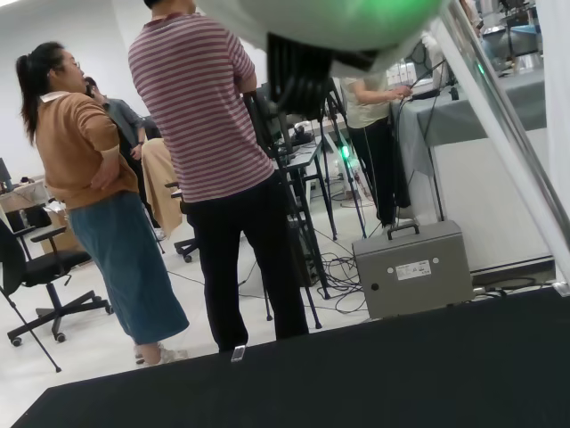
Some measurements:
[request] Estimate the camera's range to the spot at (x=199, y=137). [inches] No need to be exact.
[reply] 68in.
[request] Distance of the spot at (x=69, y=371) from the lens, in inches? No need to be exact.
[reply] 113in.
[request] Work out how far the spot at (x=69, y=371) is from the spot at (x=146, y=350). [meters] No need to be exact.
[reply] 0.67m.
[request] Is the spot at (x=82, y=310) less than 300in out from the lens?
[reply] Yes.
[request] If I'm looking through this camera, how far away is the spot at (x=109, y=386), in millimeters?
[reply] 880mm.
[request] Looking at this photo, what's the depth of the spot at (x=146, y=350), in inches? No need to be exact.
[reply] 97in.
